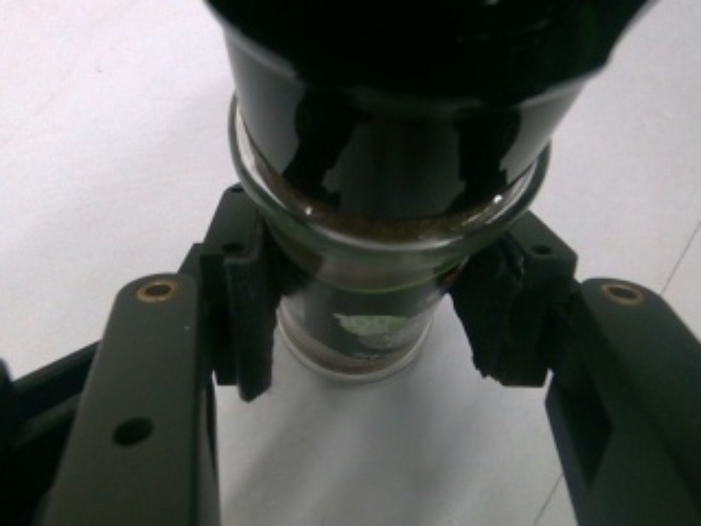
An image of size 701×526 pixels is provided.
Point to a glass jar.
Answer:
(384, 207)

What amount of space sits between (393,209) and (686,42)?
0.21 m

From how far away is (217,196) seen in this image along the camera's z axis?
0.483 ft

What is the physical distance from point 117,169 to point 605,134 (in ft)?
0.54

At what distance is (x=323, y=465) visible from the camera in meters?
0.12

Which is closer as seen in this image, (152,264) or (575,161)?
(152,264)

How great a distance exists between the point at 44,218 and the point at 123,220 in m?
0.02

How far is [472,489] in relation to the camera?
11.5 centimetres

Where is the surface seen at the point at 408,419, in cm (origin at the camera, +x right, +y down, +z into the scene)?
(1.5, 4.0, 12.1)

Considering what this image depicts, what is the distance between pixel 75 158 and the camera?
151mm

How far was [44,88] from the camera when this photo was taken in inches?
6.39

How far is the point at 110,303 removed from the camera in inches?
5.13

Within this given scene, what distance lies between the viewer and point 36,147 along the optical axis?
15.1 cm

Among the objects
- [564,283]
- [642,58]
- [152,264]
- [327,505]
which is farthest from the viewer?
[642,58]

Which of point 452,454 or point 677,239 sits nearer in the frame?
point 452,454

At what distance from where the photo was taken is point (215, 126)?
0.16 meters

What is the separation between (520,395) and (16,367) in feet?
0.44

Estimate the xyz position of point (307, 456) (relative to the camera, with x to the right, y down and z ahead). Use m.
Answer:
(-0.011, 0.048, 0.116)
